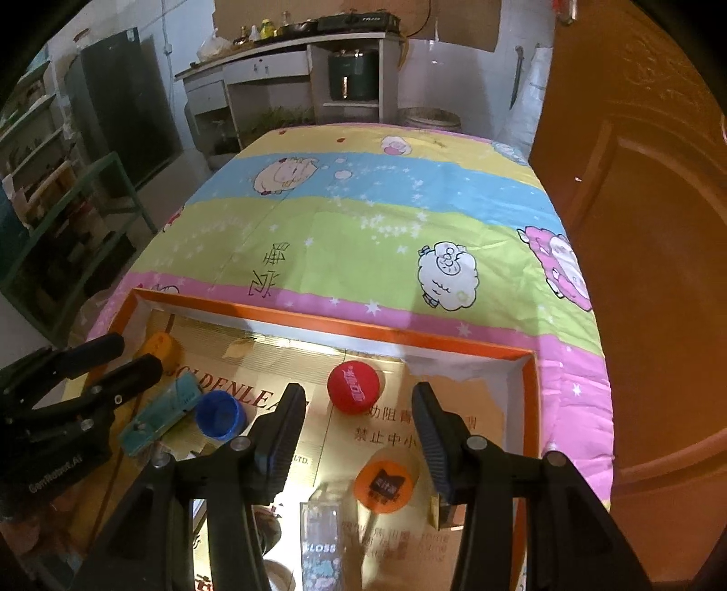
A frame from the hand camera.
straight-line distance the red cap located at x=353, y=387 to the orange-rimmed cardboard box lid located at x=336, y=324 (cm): 3.6
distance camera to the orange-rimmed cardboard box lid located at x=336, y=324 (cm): 15.4
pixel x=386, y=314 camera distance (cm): 19.2
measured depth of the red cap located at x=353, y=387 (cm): 15.0
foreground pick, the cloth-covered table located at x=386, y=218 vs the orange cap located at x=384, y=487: orange cap
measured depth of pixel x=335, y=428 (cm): 14.9
